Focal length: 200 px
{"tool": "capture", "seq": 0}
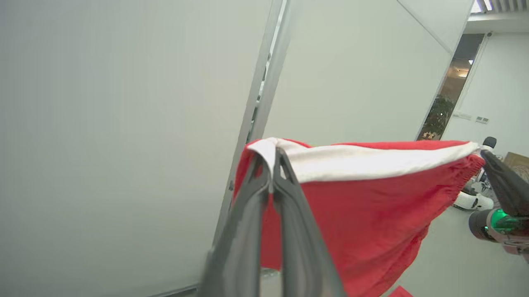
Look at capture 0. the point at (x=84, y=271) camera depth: 458 mm
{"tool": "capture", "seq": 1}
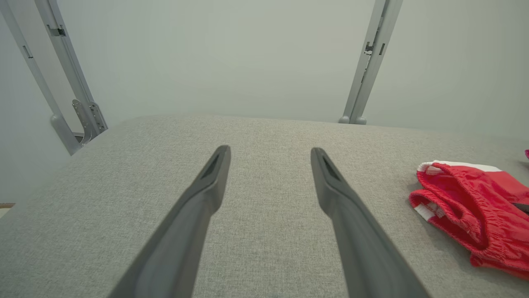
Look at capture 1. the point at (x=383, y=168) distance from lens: 304 mm
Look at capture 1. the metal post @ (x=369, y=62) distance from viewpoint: 630 mm
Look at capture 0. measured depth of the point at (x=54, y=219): 400 mm
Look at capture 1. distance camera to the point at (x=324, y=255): 199 mm
